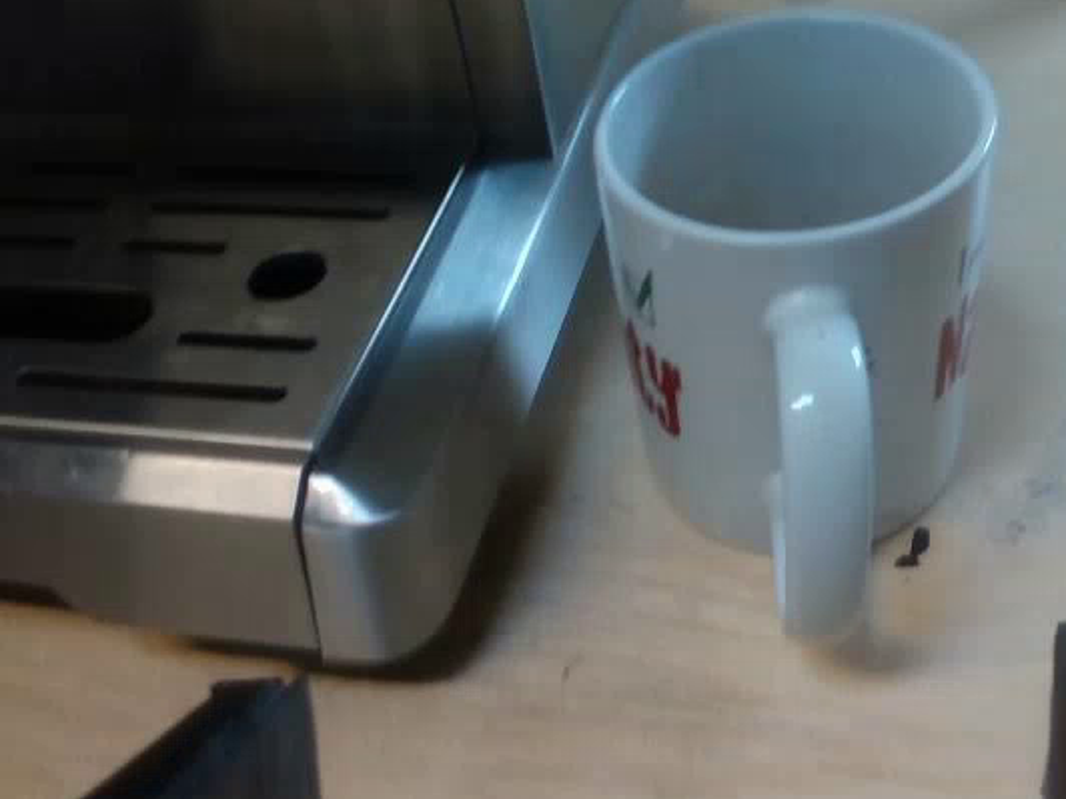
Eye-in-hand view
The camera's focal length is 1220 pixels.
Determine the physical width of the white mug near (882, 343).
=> I'd put it at 76 millimeters.
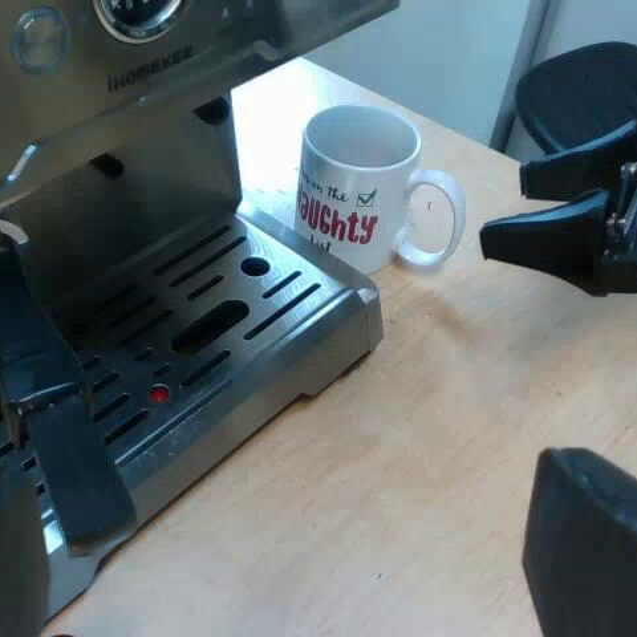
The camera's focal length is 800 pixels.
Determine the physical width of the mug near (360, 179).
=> I'd put it at 108 millimeters.
